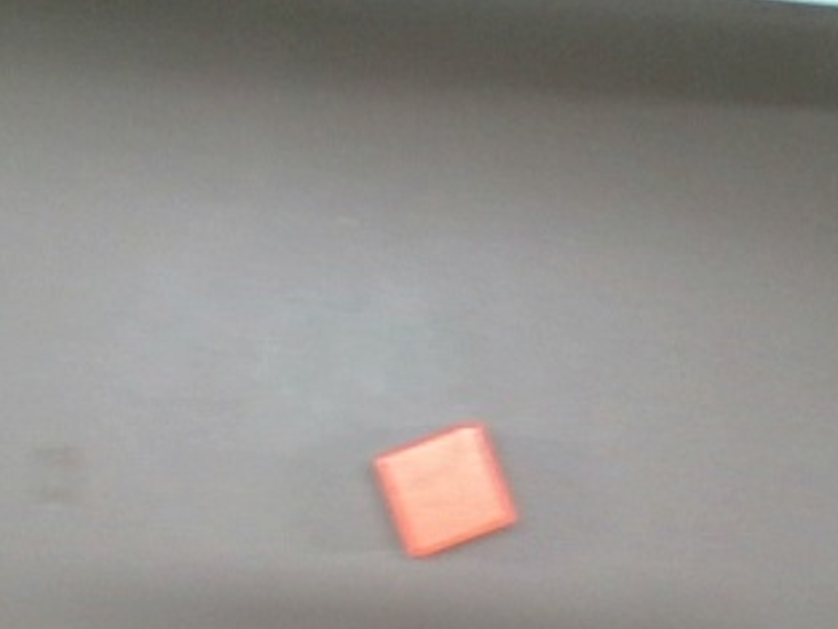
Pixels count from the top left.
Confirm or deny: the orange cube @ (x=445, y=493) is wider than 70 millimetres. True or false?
False

